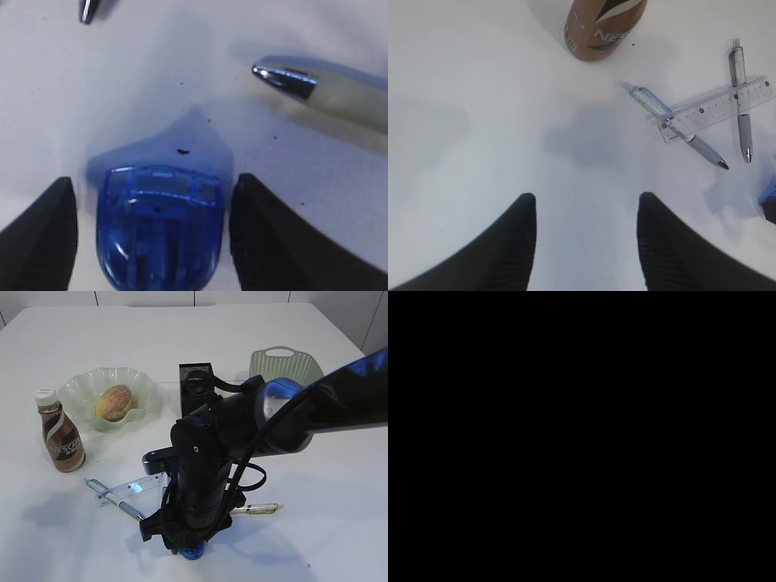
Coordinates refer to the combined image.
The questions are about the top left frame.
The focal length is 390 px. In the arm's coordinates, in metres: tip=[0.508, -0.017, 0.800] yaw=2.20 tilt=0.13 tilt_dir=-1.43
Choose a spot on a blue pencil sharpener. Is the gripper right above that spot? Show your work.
Blue pencil sharpener: pixel (161, 234)
Spot straight below the gripper: (150, 186)
Gap right in the picture ~ 0.005 m
Gap up in the picture ~ -0.009 m
Picture right, in the arm's axes = (cos(yaw), sin(yaw)) = (cos(2.20), sin(2.20)) = (-0.589, 0.808)
Picture up, in the arm's axes = (-sin(yaw), cos(yaw)) = (-0.808, -0.589)
Move = gap right * picture right + gap up * picture up = 0.005 * (-0.589, 0.808) + (-0.009) * (-0.808, -0.589) = (0.004, 0.009) m
Target = tip + move = (0.508, -0.017) + (0.004, 0.009) = (0.512, -0.008) m
Distance to move = sqrt(0.004**2 + 0.009**2) = 0.010 m
Lined up (within 0.02 m)? 0.010 < 0.02, so yes
